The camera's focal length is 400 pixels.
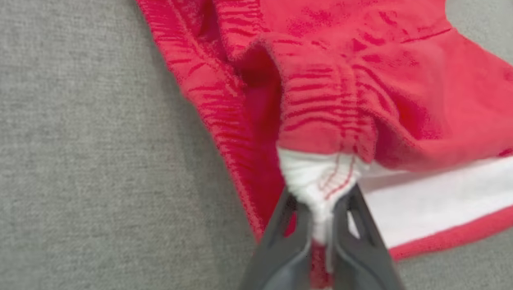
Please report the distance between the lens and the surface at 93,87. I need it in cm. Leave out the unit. 15.5
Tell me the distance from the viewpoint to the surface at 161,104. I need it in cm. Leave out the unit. 16.2
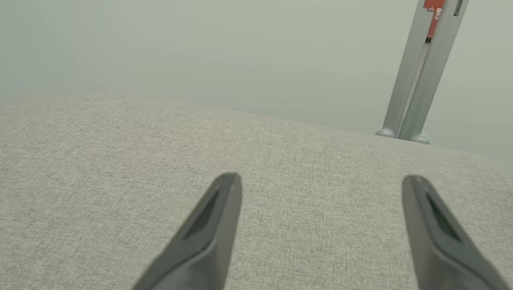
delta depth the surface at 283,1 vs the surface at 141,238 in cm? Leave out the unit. 42.2
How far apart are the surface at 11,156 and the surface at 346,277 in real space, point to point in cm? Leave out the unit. 28.4
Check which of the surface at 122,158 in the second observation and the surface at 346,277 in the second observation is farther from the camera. surface at 122,158 in the second observation
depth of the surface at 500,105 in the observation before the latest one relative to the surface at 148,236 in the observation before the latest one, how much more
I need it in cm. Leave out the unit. 11.5
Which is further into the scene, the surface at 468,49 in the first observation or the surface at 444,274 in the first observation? surface at 468,49 in the first observation
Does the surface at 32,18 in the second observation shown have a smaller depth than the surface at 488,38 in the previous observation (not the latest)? No.
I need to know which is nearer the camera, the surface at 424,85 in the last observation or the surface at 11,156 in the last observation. surface at 11,156 in the last observation
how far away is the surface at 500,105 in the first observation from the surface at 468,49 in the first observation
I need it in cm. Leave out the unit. 5.3
